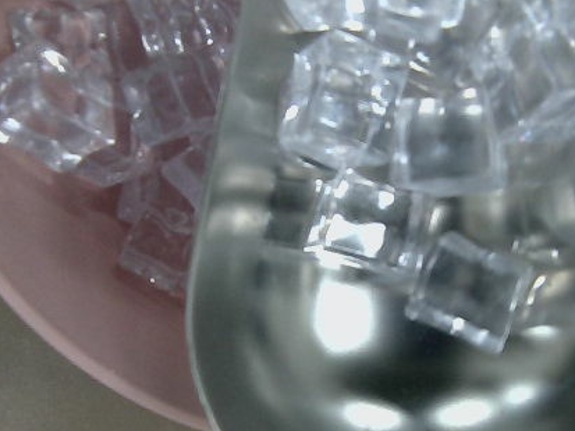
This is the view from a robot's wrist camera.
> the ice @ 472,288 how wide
~0.023 meters.
